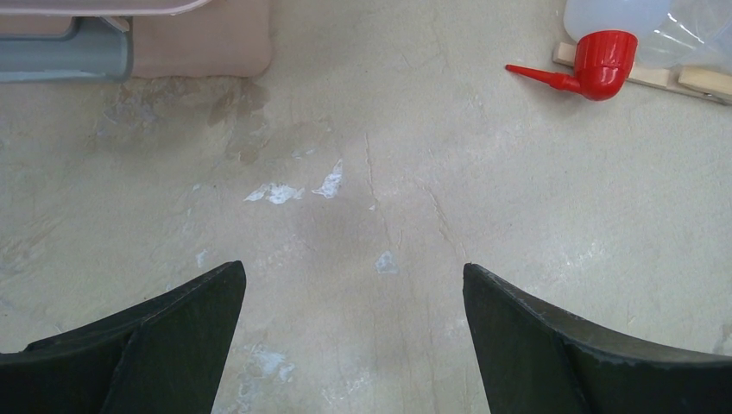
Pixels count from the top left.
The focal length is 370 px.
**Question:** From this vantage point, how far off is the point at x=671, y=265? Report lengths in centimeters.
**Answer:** 27.5

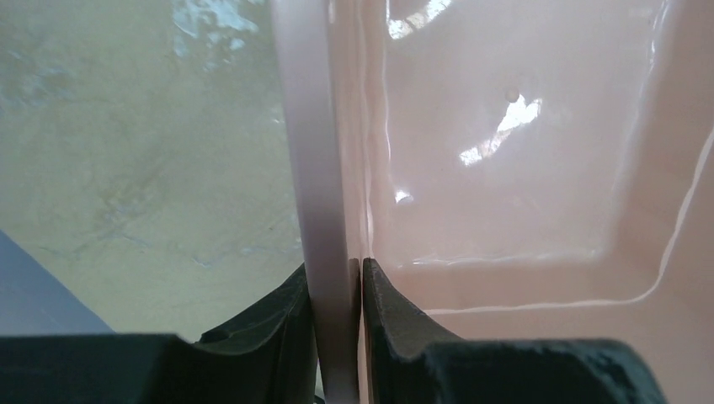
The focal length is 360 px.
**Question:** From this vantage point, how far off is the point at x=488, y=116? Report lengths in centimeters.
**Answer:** 22.3

